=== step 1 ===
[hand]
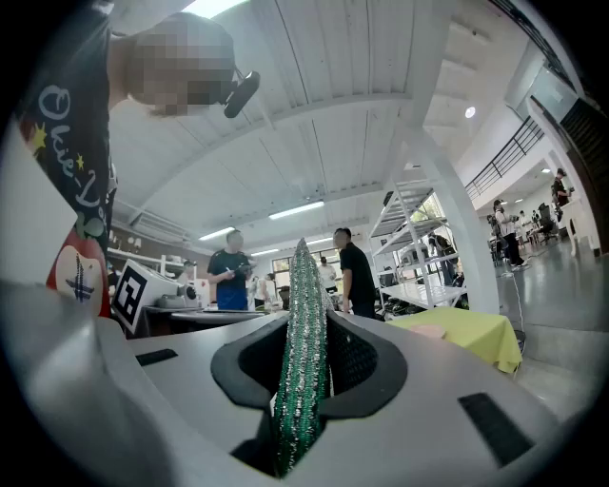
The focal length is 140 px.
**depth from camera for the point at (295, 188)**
Roughly 2.85m

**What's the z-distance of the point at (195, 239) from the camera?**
Roughly 3.87m

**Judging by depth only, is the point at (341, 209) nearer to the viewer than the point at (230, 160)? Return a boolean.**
False

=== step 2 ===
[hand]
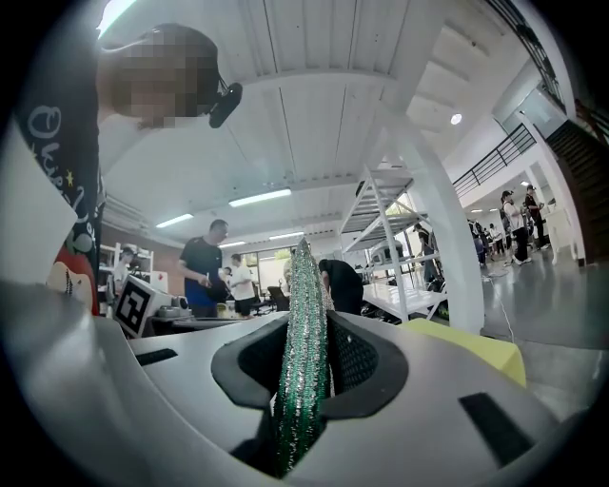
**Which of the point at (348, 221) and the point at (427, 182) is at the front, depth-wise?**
The point at (427, 182)

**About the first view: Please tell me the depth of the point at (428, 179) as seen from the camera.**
Roughly 1.36m

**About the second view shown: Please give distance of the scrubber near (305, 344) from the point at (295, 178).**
Roughly 3.01m

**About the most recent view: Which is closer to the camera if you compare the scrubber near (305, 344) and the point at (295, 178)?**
The scrubber near (305, 344)

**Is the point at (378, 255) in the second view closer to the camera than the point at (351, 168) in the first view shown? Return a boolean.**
True

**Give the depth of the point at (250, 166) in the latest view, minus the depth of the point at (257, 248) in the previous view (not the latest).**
-3.02m

